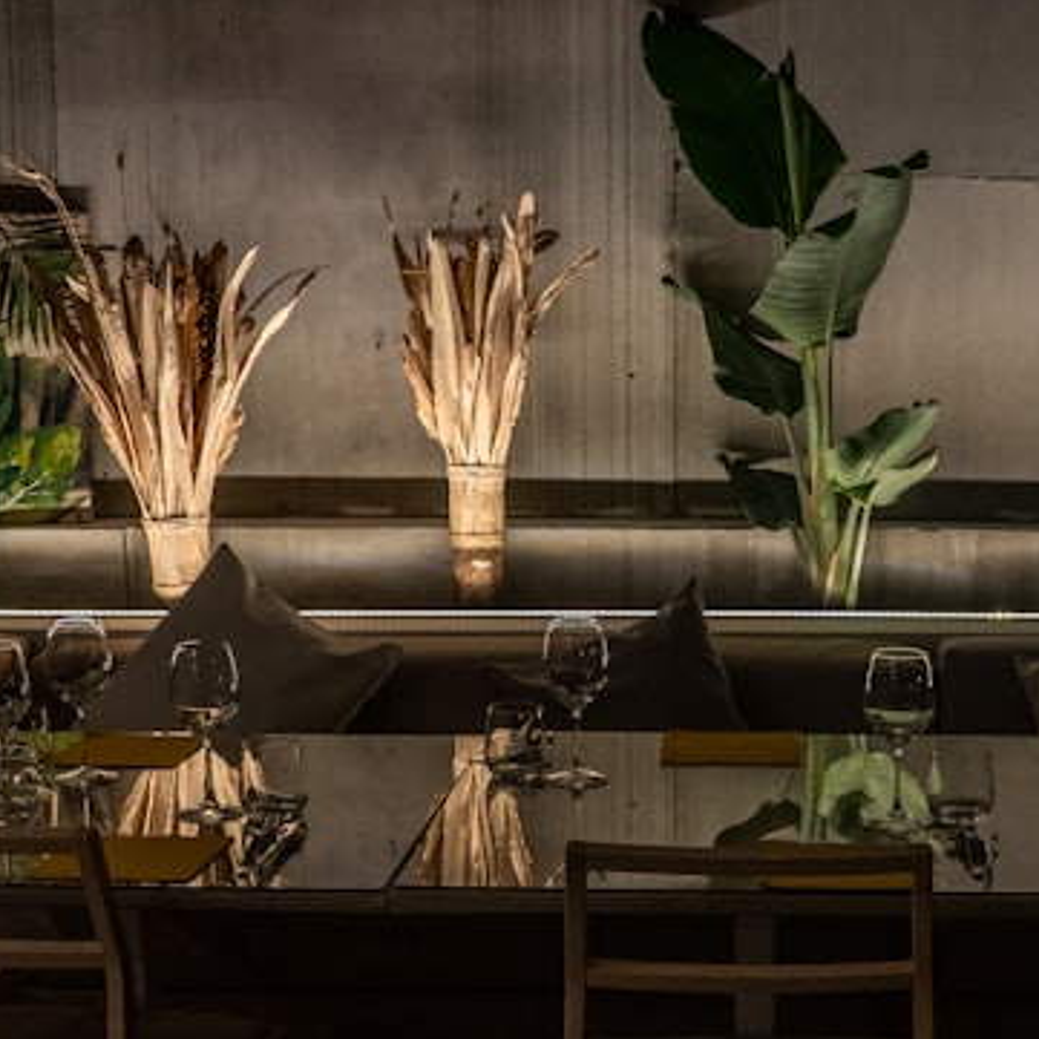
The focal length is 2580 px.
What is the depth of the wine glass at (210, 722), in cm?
360.0
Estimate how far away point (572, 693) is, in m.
3.68
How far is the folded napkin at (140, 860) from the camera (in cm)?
310.9
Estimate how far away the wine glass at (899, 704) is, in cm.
358.2
